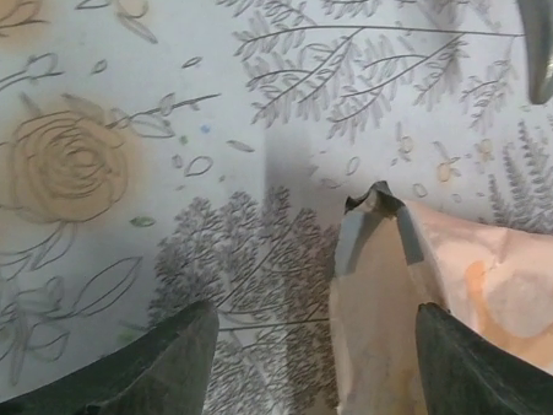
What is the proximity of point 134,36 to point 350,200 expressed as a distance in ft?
0.265

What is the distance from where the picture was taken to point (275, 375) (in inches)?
6.63

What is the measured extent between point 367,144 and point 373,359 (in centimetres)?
7.7

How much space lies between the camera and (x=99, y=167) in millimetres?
135

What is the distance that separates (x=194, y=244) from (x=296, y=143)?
0.047m

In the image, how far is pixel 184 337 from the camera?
11.6cm

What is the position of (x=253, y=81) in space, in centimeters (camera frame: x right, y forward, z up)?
(-0.6, 16.0, 3.7)

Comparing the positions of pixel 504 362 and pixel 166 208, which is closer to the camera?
pixel 504 362

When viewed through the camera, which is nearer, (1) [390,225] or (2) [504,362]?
(2) [504,362]

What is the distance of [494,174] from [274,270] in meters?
0.131

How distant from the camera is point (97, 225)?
135 mm

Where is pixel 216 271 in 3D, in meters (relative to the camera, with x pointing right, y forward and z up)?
(-0.017, 0.154, -0.019)

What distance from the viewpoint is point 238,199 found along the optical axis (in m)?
0.158

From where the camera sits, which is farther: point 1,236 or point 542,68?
point 542,68

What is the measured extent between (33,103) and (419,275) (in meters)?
0.108

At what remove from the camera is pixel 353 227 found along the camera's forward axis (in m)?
0.156

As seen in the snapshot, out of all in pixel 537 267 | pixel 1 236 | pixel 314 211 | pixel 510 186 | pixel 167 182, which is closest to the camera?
pixel 1 236

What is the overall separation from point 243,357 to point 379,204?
6.3cm

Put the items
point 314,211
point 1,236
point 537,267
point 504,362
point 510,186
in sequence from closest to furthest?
1. point 504,362
2. point 1,236
3. point 314,211
4. point 537,267
5. point 510,186

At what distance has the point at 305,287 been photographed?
0.573ft

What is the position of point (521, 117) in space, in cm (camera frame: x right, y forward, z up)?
(12.1, 25.3, 4.5)

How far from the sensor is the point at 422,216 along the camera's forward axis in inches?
6.71

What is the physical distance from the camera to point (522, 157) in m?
0.254
